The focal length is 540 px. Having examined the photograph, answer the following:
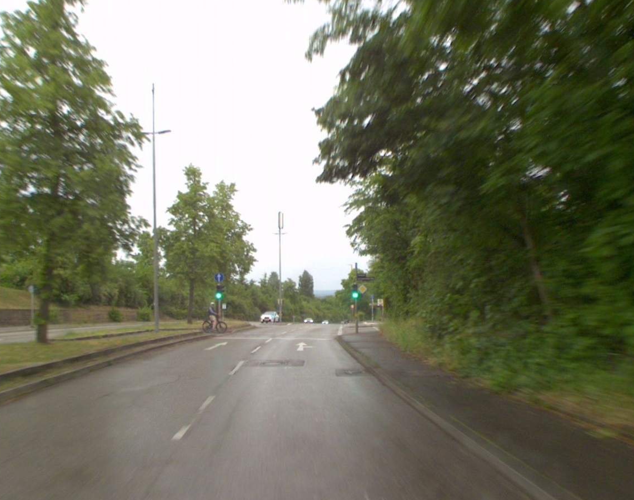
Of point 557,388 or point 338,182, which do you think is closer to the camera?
point 557,388

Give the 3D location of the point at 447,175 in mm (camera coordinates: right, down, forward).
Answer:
(1964, -1112, 8789)

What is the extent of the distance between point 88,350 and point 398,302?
15.6 metres

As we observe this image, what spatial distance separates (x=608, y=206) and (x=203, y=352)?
13473 mm

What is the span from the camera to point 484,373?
30.8 feet

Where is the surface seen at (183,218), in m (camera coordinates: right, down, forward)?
(-9.03, -1.98, 35.35)

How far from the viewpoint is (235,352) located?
58.6ft

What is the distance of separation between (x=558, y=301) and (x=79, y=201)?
12492 millimetres

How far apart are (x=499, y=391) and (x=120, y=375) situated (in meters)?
7.64

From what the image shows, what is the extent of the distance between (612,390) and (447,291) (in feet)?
31.4

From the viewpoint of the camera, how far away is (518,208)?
425 inches

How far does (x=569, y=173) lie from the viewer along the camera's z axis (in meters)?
8.28

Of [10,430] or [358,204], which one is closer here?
[10,430]

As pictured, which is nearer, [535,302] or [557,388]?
[557,388]

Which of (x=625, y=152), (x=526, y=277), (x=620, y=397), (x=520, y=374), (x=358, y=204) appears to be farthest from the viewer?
(x=358, y=204)

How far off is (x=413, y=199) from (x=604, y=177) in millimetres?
5906

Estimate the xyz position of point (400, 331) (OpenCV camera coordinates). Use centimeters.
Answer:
(290, 295, 1957)

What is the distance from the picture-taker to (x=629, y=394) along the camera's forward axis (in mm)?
6050

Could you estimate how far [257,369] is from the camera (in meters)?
12.8

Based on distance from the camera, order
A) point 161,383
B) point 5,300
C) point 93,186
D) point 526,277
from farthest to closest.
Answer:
point 5,300, point 93,186, point 526,277, point 161,383

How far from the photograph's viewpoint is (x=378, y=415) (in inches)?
283

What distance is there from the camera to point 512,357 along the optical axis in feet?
29.7

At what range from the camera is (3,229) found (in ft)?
43.5
